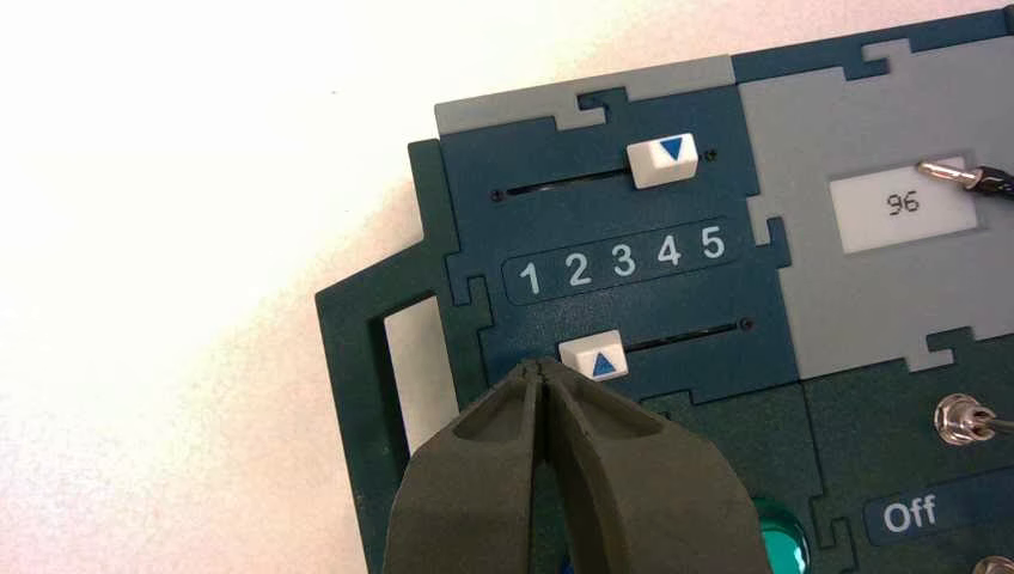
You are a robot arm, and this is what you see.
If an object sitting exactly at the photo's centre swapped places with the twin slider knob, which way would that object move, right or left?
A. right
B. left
A
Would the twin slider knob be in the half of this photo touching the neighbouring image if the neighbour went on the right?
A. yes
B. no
A
